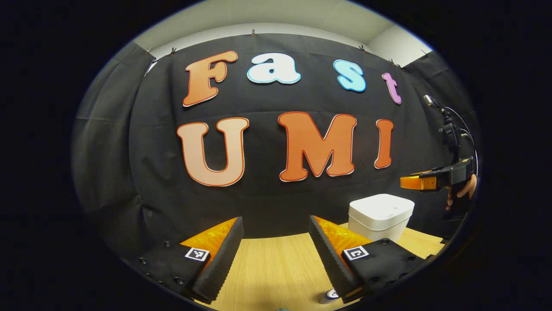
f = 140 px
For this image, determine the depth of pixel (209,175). about 47.9 cm
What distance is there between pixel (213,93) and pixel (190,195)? about 48.4 cm
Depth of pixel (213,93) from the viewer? about 44.7 cm
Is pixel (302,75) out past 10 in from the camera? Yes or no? yes
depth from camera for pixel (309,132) about 48.7 cm
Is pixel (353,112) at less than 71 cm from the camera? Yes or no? yes
